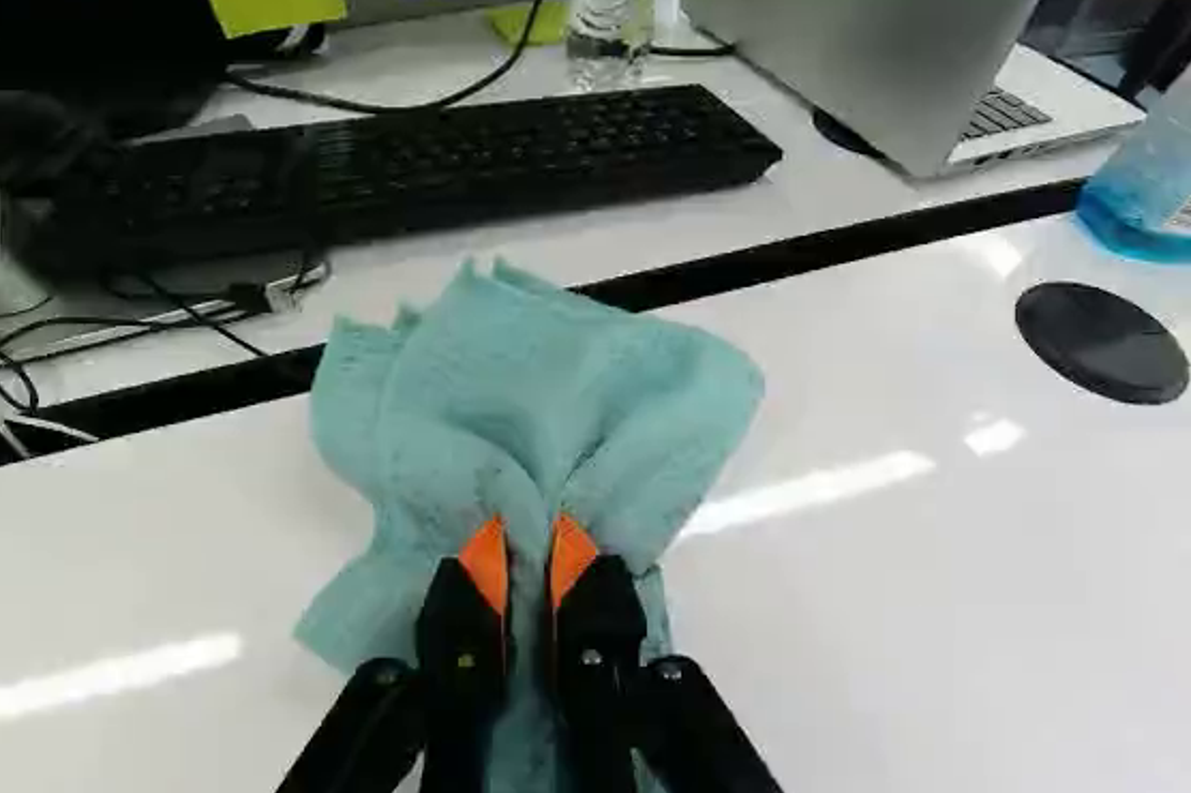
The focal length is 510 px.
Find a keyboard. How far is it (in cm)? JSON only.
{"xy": [465, 159], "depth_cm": 31.2}
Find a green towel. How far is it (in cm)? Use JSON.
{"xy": [658, 401], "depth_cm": 18.9}
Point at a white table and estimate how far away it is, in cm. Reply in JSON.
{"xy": [851, 648], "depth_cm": 19.3}
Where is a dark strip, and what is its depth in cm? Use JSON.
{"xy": [791, 256], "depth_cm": 32.0}
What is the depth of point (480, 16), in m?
0.496
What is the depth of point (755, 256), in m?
0.314
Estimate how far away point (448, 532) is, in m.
0.172
